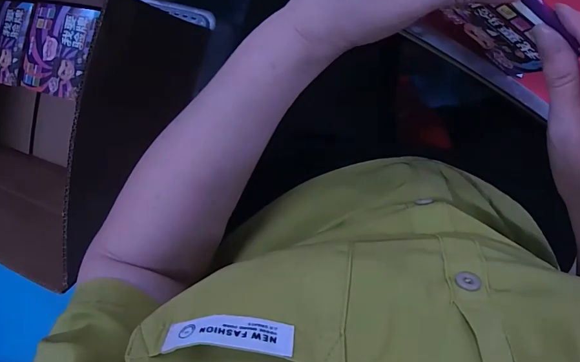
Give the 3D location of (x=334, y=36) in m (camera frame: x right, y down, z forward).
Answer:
(0.020, -0.072, 0.189)

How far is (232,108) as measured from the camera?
21.8 centimetres

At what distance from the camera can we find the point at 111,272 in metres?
0.231

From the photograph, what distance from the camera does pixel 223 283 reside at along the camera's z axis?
16.8 cm

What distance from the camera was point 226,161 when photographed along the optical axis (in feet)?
0.757

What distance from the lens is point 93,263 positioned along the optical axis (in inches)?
9.52

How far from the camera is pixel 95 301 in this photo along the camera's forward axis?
206 mm

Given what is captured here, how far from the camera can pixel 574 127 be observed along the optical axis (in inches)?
6.29

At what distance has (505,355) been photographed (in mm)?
139

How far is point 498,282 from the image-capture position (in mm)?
167

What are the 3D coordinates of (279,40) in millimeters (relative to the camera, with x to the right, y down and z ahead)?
(-8, -74, 201)
